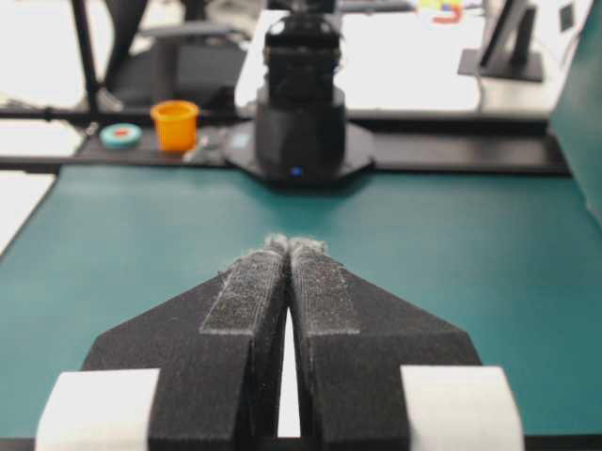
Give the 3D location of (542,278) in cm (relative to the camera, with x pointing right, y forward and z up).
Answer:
(25.9, 64.7, -4.7)

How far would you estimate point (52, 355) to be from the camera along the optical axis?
0.522 meters

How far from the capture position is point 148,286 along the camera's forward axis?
0.610 m

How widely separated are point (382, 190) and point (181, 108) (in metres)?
0.339

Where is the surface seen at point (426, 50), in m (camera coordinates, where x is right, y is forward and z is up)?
(0.294, 1.389, 0.419)

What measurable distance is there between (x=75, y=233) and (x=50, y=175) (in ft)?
0.578

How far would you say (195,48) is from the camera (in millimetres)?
2020

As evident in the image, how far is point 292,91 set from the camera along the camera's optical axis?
29.75 inches

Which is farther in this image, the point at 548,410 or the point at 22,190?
the point at 22,190

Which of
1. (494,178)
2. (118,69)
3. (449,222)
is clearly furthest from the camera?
(118,69)

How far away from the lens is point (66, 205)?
74.1 cm

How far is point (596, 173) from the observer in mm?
761

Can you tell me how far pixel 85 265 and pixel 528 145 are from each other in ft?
2.256

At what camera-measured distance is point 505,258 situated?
676 mm

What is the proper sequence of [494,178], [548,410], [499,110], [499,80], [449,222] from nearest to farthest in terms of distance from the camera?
1. [548,410]
2. [449,222]
3. [494,178]
4. [499,110]
5. [499,80]

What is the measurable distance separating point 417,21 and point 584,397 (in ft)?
4.343

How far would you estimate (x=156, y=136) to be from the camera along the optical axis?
940 millimetres

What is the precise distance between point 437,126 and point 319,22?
353mm

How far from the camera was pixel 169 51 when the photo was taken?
1548mm

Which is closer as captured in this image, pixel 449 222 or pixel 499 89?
pixel 449 222

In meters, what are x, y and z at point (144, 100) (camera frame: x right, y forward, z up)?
(-0.389, 1.556, 0.342)

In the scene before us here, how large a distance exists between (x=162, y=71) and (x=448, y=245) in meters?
1.094

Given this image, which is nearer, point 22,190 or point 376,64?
point 22,190
